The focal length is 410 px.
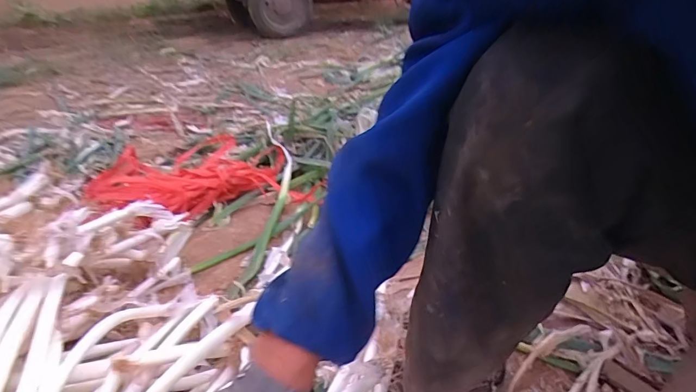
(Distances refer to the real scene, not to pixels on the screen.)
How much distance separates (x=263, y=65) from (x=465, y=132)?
234.5 centimetres

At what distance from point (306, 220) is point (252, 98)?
97.7 cm

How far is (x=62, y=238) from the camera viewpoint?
563mm

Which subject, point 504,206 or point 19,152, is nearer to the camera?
point 504,206

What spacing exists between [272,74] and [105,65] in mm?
928

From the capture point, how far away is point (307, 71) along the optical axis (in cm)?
229.2

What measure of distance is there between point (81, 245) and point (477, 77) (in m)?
0.570

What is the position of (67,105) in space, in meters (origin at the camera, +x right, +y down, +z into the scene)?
(-1.088, -0.349, 1.592)

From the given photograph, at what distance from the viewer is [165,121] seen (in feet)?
4.818

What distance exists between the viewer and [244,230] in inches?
35.55

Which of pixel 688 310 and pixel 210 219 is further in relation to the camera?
pixel 210 219

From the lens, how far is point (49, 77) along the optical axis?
6.195 ft

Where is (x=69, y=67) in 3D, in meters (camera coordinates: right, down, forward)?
(-1.372, -0.632, 2.028)

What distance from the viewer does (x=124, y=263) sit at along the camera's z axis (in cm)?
72.8

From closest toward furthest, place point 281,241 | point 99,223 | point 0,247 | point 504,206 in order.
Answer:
point 504,206 → point 0,247 → point 99,223 → point 281,241

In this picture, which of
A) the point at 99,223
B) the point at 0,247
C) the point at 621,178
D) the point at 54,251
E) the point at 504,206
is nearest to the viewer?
the point at 621,178

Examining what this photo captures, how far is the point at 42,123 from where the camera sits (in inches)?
52.33

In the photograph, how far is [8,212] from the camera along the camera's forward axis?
0.597m

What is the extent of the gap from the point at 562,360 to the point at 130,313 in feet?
1.983

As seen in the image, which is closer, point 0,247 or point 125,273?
point 0,247

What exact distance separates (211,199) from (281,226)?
0.604ft

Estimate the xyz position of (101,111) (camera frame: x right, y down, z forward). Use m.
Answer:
(-0.920, -0.314, 1.535)

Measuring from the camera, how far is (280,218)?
93.7cm
